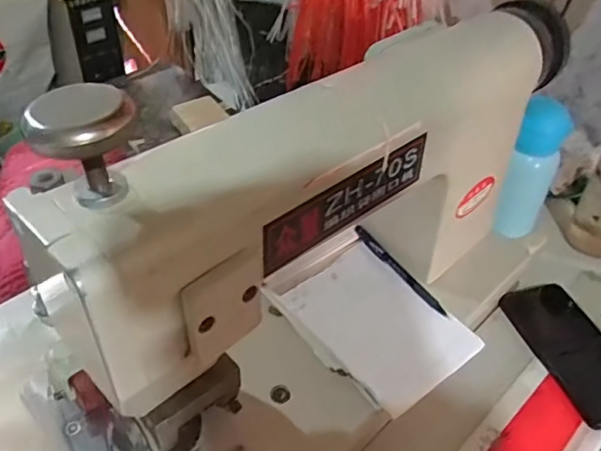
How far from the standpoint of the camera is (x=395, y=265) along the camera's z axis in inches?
22.84

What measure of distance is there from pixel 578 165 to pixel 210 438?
66.9 centimetres

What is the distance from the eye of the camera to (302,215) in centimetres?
35.3

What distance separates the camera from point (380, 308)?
1.793 feet

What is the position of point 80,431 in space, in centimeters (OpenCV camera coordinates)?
(-17.9, 16.7, 44.7)

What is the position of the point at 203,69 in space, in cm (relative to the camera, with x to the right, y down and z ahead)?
(-29.6, -47.8, 168.5)

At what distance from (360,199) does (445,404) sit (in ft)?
0.748

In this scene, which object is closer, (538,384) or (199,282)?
(199,282)

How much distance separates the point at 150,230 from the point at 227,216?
4.6 centimetres

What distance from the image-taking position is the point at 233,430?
453 millimetres

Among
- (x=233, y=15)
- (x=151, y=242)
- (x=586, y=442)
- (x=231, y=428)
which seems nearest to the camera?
(x=151, y=242)

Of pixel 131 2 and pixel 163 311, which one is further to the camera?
pixel 131 2

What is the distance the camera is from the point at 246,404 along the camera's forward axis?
46.8 cm

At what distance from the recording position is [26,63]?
148.2 centimetres

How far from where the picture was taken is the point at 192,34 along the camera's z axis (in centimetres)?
171.3

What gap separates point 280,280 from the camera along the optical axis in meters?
0.562

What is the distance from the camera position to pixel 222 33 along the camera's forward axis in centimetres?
149.2

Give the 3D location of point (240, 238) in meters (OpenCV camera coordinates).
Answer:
(-0.035, 0.008, 0.322)

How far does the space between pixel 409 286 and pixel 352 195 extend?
21.7 centimetres

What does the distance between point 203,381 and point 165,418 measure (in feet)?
0.118

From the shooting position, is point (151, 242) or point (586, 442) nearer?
point (151, 242)

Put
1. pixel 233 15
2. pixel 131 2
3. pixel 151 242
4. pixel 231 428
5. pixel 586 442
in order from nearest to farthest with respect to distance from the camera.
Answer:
pixel 151 242, pixel 231 428, pixel 586 442, pixel 233 15, pixel 131 2

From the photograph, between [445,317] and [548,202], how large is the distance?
11.79 inches
